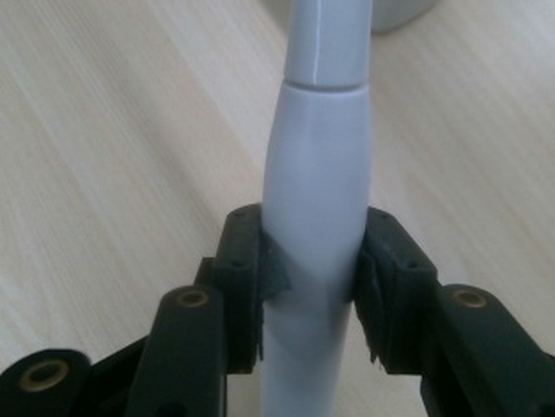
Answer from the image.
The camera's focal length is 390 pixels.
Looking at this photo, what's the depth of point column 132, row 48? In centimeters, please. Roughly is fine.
Around 20 centimeters.
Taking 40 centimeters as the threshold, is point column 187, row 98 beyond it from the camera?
No.
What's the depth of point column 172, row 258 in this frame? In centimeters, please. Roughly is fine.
Around 19 centimeters.
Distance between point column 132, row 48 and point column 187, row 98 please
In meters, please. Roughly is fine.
Around 0.04 meters.
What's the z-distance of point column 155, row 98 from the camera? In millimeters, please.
Around 202 millimeters.
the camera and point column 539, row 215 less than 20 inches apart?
Yes.
